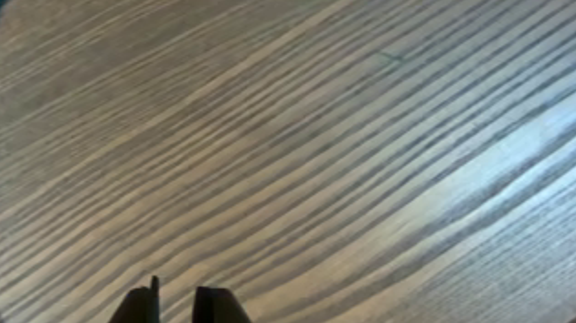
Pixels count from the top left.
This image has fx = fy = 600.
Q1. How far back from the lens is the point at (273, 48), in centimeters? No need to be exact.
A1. 28 cm

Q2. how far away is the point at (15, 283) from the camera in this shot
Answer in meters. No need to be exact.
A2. 0.26 m

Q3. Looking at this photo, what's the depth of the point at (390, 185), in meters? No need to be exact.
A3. 0.31 m

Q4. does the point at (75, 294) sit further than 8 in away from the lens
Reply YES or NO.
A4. YES

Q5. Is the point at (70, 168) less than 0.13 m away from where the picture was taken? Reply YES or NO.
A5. NO

